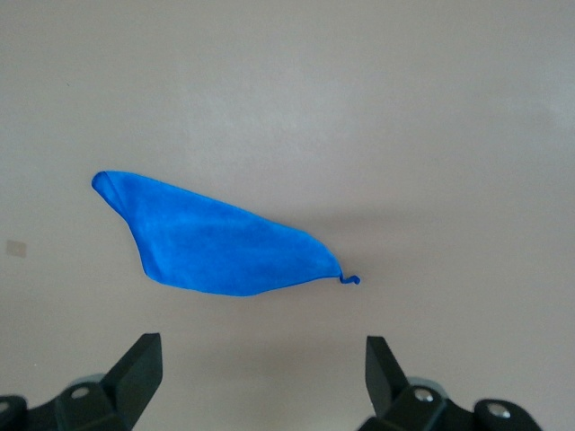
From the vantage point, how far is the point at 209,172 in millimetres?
519

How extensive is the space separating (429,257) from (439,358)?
0.17 m

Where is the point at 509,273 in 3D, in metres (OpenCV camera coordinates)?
(0.352, 0.090, 0.551)

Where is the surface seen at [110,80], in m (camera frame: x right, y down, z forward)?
(-0.257, -0.196, 0.495)

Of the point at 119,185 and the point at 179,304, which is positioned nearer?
the point at 119,185

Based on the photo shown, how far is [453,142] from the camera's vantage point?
51.9cm

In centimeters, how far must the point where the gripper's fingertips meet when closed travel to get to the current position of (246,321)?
40.9

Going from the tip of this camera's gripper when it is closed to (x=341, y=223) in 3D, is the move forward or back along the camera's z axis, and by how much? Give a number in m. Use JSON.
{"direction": "forward", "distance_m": 0.370}

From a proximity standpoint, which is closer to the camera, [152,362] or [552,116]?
[152,362]

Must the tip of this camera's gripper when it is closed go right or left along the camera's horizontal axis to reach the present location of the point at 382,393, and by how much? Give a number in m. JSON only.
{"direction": "right", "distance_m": 0.043}

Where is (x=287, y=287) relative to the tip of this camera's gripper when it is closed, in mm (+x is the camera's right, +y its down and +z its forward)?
(6, 52, 383)

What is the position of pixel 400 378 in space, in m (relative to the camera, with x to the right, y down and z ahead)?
(0.037, 0.054, 0.115)

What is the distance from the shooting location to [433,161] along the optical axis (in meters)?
0.52

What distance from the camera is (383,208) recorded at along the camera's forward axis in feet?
1.74

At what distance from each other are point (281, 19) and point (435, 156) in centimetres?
30.0

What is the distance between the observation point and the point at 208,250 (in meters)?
0.53

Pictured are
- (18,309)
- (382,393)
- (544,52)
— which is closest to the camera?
(382,393)

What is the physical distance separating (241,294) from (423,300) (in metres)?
0.29

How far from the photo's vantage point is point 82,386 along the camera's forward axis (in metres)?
0.11

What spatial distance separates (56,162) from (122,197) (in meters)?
0.11

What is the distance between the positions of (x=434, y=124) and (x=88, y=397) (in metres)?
0.53

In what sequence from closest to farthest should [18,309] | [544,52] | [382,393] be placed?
[382,393] → [544,52] → [18,309]

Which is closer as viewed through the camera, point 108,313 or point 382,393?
point 382,393

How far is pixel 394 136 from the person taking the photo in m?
0.52

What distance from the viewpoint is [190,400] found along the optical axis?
1.875ft

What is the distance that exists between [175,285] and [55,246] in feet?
0.63

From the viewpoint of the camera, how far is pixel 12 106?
1.633 ft
